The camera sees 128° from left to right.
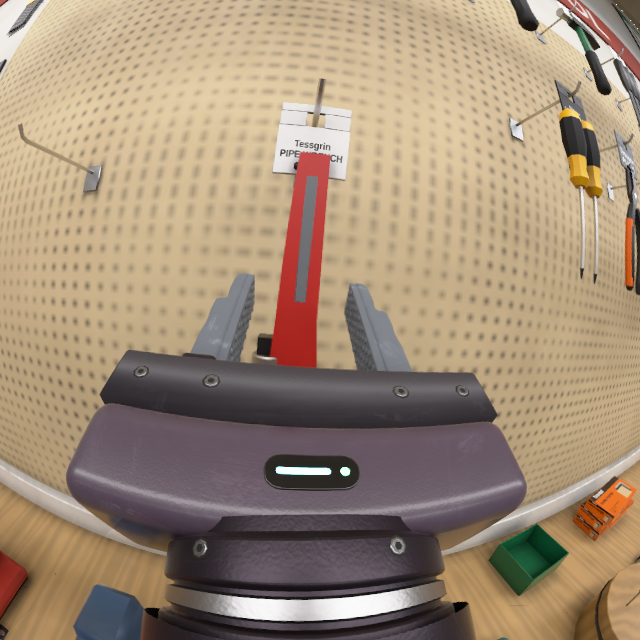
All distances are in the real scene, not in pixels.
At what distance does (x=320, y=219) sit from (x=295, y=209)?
0.061 feet

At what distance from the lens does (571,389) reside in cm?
40.4

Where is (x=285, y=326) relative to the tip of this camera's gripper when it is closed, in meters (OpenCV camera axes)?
(-0.013, 0.020, 0.036)

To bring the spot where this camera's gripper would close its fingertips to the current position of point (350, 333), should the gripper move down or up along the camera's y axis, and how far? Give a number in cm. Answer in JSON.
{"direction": "down", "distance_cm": 2.2}

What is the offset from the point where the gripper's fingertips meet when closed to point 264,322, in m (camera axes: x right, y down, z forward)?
(-0.053, 0.018, 0.165)

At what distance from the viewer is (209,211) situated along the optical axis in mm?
302

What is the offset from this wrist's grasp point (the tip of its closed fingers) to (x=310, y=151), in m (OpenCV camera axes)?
(0.004, -0.111, 0.026)

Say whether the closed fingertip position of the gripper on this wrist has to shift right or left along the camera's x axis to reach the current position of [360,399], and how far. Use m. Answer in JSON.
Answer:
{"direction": "right", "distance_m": 0.021}

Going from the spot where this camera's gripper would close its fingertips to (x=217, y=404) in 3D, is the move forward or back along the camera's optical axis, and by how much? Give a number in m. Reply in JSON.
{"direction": "back", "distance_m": 0.100}

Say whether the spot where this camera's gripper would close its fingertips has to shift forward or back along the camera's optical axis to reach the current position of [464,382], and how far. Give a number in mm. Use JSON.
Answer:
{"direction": "back", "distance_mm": 83}

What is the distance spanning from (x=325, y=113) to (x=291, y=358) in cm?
19.2

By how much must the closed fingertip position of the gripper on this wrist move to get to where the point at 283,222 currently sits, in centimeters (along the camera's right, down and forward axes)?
(-3.1, -9.6, 15.0)

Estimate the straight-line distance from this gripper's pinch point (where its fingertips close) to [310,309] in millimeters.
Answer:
37

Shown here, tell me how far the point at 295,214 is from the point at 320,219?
1.8 centimetres

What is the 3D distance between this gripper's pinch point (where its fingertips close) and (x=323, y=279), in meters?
0.168

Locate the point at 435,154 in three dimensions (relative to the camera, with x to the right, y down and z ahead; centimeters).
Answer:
(15.4, -22.0, 31.6)

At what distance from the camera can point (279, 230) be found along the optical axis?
0.314 m

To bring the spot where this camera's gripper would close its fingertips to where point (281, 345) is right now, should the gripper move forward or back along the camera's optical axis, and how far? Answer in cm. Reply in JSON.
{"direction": "forward", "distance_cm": 3.8}

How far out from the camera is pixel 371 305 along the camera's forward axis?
0.141 metres

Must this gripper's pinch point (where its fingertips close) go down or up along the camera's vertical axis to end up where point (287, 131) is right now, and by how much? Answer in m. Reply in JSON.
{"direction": "up", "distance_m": 0.128}
